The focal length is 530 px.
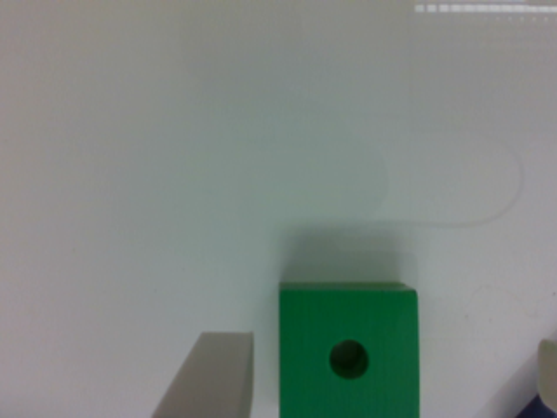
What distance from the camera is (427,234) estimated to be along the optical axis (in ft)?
0.848

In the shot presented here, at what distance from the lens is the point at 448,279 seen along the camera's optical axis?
258 millimetres

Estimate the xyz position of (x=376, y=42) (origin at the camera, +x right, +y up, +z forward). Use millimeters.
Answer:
(47, 80, 259)

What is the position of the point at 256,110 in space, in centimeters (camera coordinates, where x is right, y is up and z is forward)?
(-1.1, 4.7, 25.8)

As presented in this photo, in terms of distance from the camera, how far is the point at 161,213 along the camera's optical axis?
25.7cm

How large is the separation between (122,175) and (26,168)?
1.78 inches

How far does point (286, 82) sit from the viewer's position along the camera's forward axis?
258 millimetres

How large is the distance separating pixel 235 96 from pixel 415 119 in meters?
0.087

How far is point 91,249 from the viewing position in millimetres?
257

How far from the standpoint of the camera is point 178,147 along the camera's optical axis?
0.845 feet

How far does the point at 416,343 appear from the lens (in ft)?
0.144

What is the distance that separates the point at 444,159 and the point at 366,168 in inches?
1.49

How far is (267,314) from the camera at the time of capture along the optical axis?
10.13 inches

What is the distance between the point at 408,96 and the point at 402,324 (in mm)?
227

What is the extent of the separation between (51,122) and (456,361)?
0.841 ft

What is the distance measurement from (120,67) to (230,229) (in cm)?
9.4

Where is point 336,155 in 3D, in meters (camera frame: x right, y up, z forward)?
(0.028, 0.025, 0.258)

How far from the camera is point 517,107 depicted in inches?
10.23
